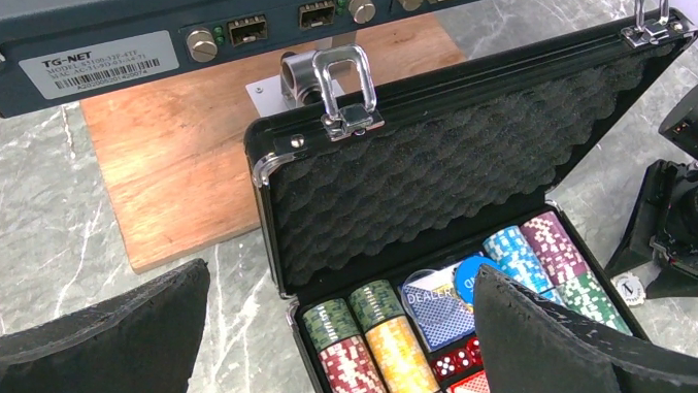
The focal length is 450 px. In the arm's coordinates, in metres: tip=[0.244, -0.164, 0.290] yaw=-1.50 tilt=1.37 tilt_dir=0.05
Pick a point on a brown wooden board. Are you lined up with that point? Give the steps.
Brown wooden board: at (180, 165)
Going straight down, the gripper lands at: (311, 377)
Offset right in the image ~ -0.147 m
Offset up in the image ~ 0.205 m
Image right, in the arm's axes = (cos(yaw), sin(yaw)) = (cos(-1.50), sin(-1.50)) = (0.071, -0.997)
Image up, in the arm's axes = (-sin(yaw), cos(yaw)) = (0.997, 0.071)
Move = offset right * image right + offset up * image up = -0.147 * (0.071, -0.997) + 0.205 * (0.997, 0.071) = (0.194, 0.161) m
Target = tip + move = (0.244, -0.164) + (0.194, 0.161) = (0.438, -0.003) m
Distance to move = sqrt(0.194**2 + 0.161**2) = 0.252 m
Lined up (within 0.02 m)? 0.252 >= 0.02, so no
